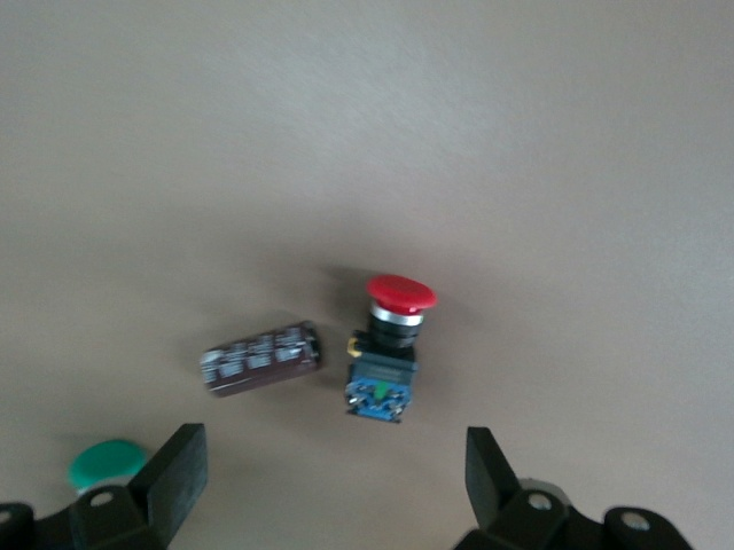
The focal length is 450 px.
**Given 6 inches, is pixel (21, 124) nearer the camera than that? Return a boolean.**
false

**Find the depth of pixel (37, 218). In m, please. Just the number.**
0.254

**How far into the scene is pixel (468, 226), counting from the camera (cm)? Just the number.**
25.8

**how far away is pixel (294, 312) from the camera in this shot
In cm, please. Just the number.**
26.8

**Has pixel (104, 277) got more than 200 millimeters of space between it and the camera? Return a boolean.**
true

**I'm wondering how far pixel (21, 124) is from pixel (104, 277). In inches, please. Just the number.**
3.7

